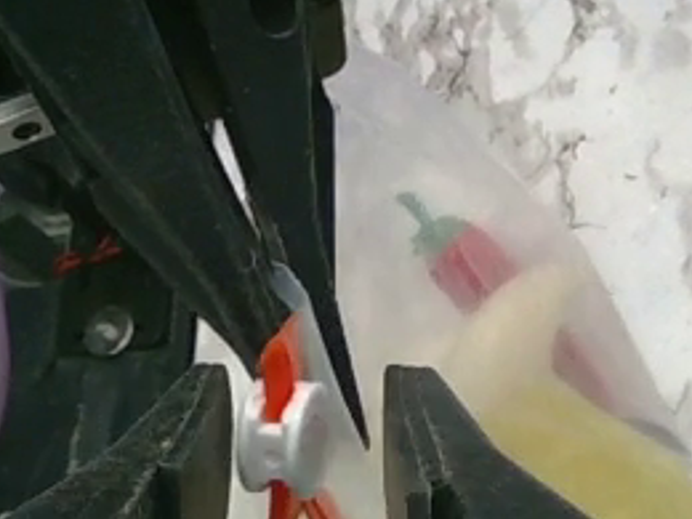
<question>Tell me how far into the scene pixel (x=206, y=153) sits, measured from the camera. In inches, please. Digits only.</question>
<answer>6.7</answer>
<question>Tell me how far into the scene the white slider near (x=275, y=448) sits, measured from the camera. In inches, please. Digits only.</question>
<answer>6.6</answer>
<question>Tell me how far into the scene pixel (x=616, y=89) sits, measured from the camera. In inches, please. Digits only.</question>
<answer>22.4</answer>
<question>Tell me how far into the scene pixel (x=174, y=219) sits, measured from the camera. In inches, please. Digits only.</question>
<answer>6.7</answer>
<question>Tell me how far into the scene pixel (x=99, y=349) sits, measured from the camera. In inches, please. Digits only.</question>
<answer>23.5</answer>
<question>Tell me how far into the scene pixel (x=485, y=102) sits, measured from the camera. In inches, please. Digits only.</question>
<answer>23.3</answer>
